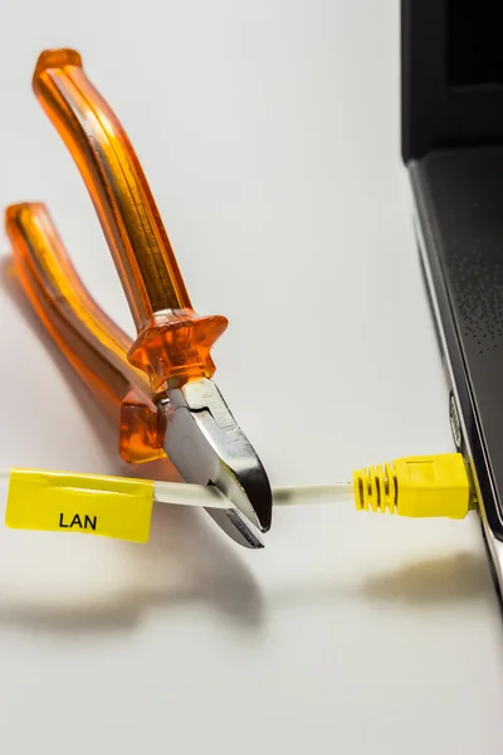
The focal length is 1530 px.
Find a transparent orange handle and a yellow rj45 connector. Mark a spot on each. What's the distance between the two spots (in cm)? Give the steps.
Transparent orange handle: pixel (128, 225), depth: about 35.5 cm
Yellow rj45 connector: pixel (416, 487), depth: about 32.7 cm
Gap across the image: about 8.7 cm
Depth gap = 35.5 - 32.7 = 2.8 cm
Total distance = sqrt(gap across the image^2 + depth gap^2) = sqrt(8.7^2 + 2.8^2) = 9.1 cm
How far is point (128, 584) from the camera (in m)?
0.33
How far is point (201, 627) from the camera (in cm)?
31.9
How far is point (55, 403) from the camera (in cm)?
38.1
